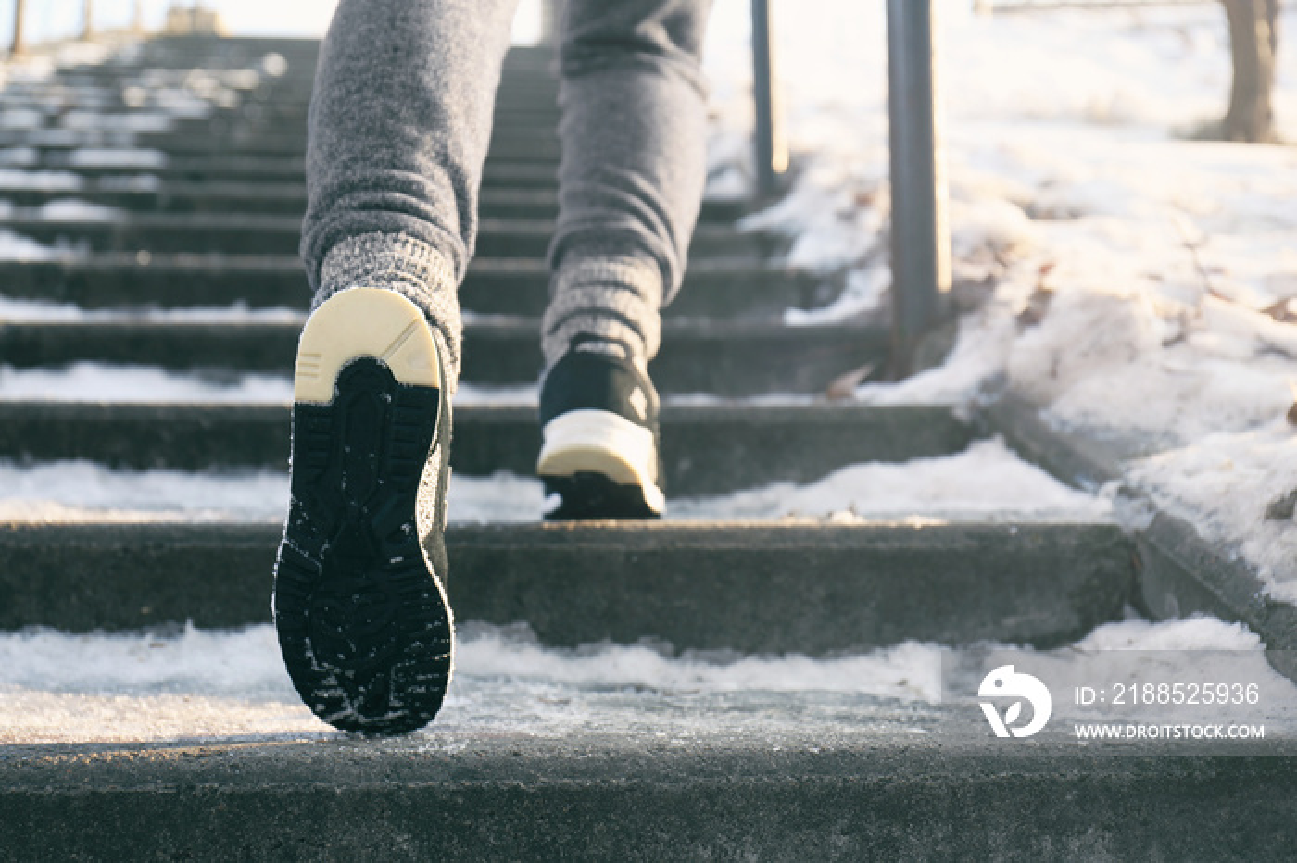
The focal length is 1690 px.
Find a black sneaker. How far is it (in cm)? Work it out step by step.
Pixel: (367, 519)
Opposite edges: (367, 289), (367, 730)
Size in the image = 730 - 289 = 441 px
Physical size ≈ 28.0 cm
Distance from the camera = focal length · physical size / size in the image = 1690 · 28.0 / 441 = 107.3 cm
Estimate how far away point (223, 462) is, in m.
1.51
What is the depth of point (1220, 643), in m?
1.19
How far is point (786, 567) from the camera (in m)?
1.29
